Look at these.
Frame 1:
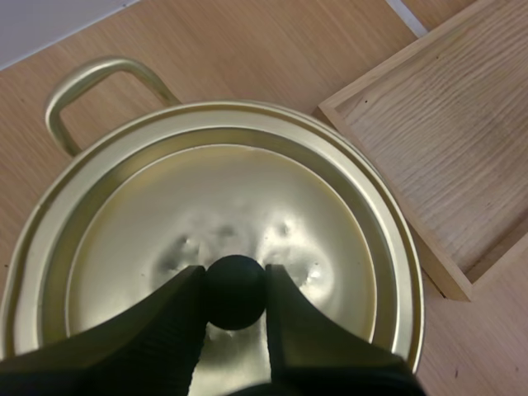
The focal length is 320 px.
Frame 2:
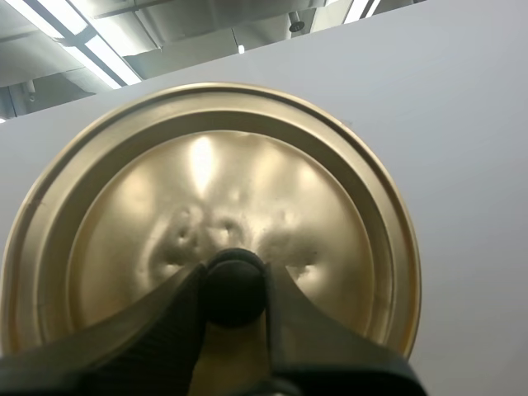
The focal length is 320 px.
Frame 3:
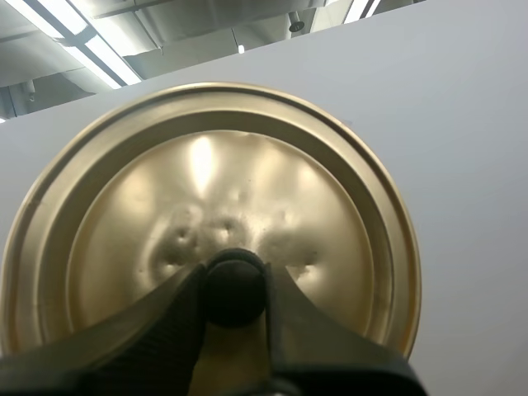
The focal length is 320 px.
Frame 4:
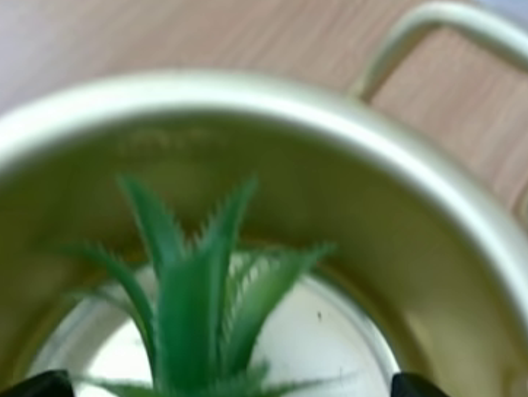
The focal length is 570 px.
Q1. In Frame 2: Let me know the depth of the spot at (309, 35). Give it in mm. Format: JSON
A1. {"value_mm": 413}

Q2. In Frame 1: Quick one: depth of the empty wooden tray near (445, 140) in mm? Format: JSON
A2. {"value_mm": 237}

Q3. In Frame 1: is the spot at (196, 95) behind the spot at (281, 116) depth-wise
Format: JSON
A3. {"value": true}

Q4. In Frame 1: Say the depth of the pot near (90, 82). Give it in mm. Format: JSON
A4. {"value_mm": 130}

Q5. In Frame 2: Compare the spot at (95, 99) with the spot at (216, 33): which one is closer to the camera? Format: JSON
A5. {"value": "spot at (95, 99)"}

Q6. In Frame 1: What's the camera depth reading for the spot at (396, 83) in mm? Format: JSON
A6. {"value_mm": 241}

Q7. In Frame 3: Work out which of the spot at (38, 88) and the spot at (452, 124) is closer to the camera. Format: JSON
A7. {"value": "spot at (452, 124)"}

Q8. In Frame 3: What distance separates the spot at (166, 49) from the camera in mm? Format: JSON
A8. {"value_mm": 3127}

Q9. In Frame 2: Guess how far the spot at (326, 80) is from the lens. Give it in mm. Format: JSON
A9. {"value_mm": 408}

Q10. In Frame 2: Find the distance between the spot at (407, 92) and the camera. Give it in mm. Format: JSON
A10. {"value_mm": 408}

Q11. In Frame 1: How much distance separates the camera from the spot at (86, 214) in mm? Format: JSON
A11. {"value_mm": 133}

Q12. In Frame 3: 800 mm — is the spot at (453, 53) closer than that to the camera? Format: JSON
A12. {"value": true}

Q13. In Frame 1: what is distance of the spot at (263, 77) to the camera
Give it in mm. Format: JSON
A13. {"value_mm": 238}

